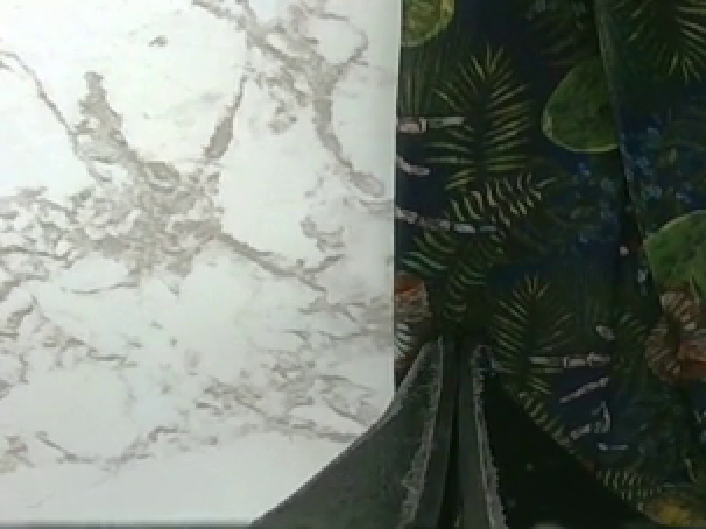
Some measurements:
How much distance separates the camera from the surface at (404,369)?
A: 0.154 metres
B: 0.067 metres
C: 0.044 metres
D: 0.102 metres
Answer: A
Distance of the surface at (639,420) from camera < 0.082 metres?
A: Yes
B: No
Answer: B
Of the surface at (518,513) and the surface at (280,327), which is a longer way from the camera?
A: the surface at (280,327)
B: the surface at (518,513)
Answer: A
